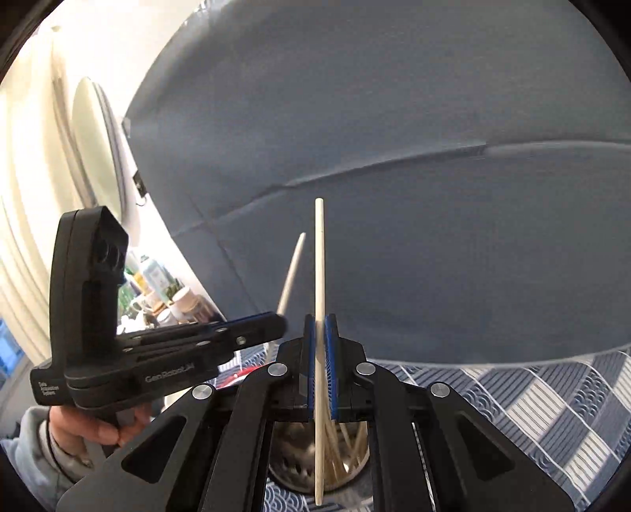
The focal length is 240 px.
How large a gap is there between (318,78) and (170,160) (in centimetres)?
29.7

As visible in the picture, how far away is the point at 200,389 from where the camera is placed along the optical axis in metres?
0.065

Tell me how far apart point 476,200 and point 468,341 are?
0.198 metres

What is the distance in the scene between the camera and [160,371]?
0.275ft

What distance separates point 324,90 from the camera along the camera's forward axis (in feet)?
0.586

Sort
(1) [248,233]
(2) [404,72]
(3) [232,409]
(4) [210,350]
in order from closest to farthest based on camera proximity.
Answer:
(3) [232,409] → (4) [210,350] → (2) [404,72] → (1) [248,233]

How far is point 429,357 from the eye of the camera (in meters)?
0.320

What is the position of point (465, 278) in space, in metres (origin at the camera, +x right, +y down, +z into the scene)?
(0.159, 0.016, 0.220)

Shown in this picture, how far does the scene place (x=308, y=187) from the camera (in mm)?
248

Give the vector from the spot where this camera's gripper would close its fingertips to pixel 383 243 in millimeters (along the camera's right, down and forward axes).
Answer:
(71, -57, 116)

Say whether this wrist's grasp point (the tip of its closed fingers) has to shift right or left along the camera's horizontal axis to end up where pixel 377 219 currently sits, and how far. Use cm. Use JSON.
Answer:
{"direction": "right", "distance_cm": 6.1}

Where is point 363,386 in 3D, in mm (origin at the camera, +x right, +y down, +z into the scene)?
(16, 42, 73)

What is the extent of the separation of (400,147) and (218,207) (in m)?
0.268

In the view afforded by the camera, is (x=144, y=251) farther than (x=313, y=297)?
Yes

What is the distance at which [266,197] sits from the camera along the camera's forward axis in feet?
0.926

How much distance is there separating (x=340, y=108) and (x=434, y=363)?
0.367 metres

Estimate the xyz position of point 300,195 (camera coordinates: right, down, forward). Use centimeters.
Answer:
(-1.5, -7.3, 25.9)

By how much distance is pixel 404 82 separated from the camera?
145mm

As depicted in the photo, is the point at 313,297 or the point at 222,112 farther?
the point at 313,297

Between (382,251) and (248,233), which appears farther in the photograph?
(248,233)

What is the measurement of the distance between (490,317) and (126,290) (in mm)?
1090

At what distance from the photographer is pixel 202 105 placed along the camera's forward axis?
24.4cm

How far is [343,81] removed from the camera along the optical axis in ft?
0.545

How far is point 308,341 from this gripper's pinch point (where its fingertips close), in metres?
0.032

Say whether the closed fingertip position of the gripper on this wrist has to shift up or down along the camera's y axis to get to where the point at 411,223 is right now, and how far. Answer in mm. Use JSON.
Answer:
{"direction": "up", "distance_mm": 74}

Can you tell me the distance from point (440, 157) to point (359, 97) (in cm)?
8.5

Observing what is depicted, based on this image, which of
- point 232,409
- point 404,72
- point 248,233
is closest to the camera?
point 232,409
